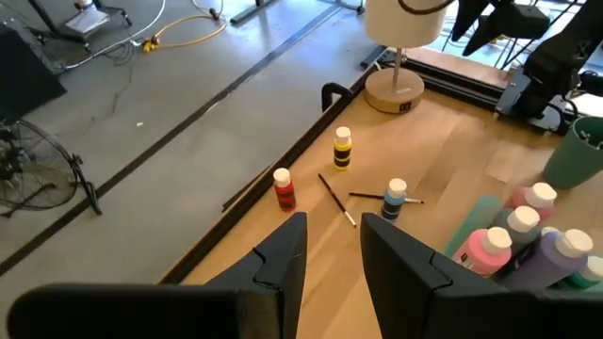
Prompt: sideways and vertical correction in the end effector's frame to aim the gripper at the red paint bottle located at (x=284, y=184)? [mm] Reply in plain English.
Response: The alignment correction needed for the red paint bottle located at (x=284, y=184) in the end effector's frame is 46 millimetres left and 140 millimetres down.

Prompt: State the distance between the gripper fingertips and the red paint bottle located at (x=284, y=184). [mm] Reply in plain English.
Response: The red paint bottle located at (x=284, y=184) lies roughly 413 millimetres from the fingertips.

